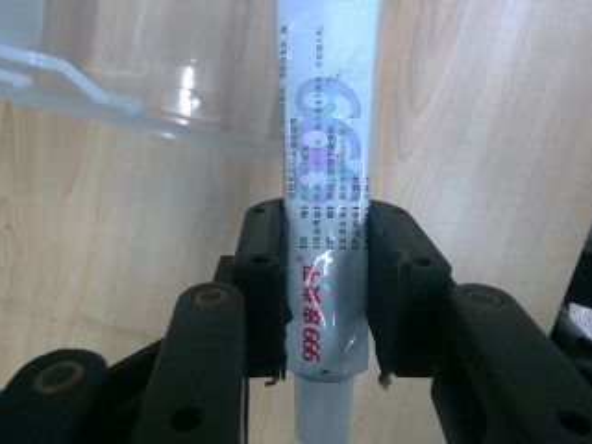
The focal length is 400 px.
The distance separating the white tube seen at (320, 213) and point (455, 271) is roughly 20.6 cm.
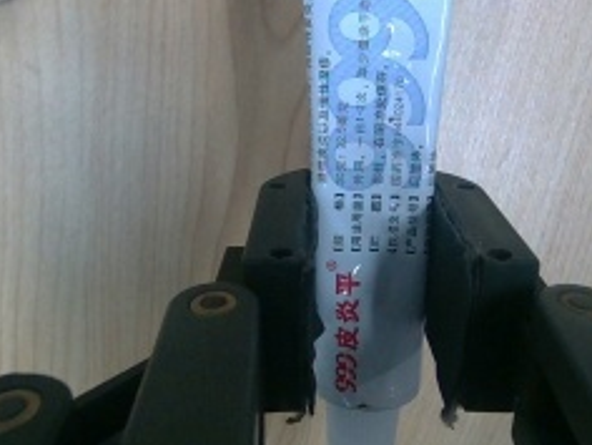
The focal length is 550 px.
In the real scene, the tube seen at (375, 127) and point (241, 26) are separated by 6.5 cm, point to point.
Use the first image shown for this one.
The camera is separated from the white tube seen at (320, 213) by 9.9 cm.
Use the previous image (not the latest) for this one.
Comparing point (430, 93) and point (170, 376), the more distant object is point (430, 93).
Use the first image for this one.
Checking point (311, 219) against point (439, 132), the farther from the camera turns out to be point (439, 132).
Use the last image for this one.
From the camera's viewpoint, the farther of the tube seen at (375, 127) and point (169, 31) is point (169, 31).
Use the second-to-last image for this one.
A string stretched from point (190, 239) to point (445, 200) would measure 17.8 cm.
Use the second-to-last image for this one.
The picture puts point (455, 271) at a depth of 27.4 cm.
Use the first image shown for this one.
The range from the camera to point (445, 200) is 26.6 cm.
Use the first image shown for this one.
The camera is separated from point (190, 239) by 28.9 cm.
